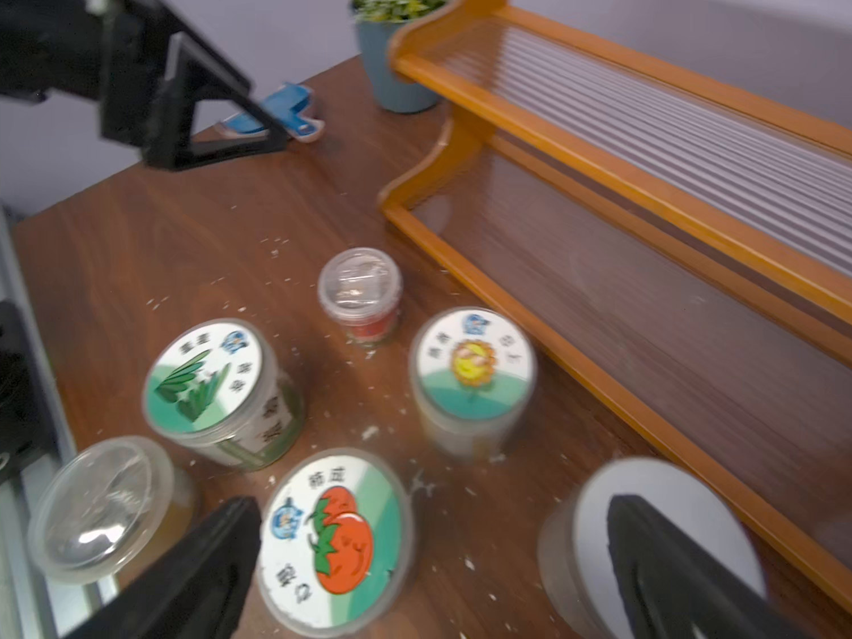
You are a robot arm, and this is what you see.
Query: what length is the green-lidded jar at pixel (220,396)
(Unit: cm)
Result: 11.9 centimetres
